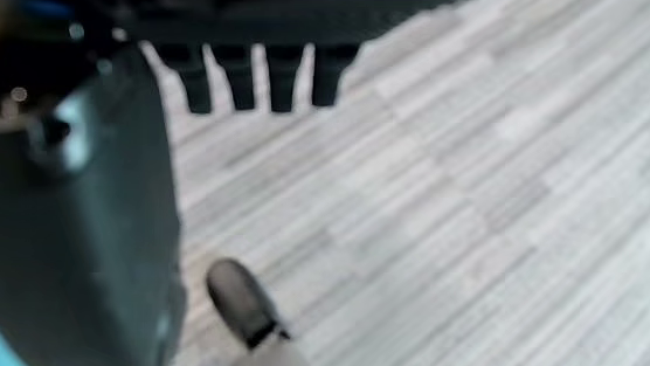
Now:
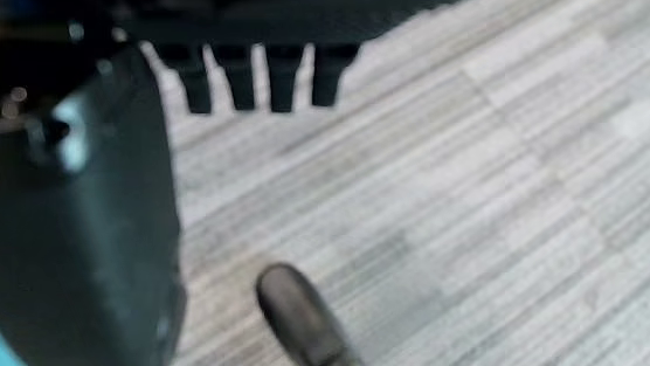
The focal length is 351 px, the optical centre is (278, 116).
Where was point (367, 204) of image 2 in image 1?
[297, 205]
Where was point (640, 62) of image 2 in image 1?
[520, 76]
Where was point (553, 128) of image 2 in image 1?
[447, 134]
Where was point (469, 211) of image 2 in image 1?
[379, 206]
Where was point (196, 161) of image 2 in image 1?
hidden
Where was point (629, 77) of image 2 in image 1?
[510, 89]
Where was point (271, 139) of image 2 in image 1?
[218, 154]
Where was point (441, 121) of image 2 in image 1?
[358, 133]
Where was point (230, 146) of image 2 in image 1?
[182, 164]
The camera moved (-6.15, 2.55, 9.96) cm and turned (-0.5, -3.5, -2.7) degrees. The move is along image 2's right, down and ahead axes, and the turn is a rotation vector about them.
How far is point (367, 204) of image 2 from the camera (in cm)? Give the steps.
Same point in image 1: (297, 205)
Lens distortion: small
Without the rotation = (297, 205) rotated by (0.5, 3.5, 2.7) degrees = (314, 203)
Disparity in x = 314 - 367 = -53 px
Pixels from centre = 314 - 278 = 36 px
Depth = (focal length * move right - pixels from centre * move ahead) / disparity = (351 * (-6.15) - 36 * 9.96) / (-53) = (-2158.65 - 358.56) / (-53) = -2517.21 / (-53) = 47.5 cm
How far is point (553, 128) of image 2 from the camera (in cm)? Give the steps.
Same point in image 1: (447, 134)
Lens distortion: small
Without the rotation = (447, 134) rotated by (0.5, 3.5, 2.7) degrees = (473, 140)
Disparity in x = 473 - 553 = -80 px
Pixels from centre = 473 - 278 = 195 px
Depth = (focal length * move right - pixels from centre * move ahead) / disparity = (351 * (-6.15) - 195 * 9.96) / (-80) = (-2158.65 - 1942.2) / (-80) = -4100.85 / (-80) = 51.3 cm
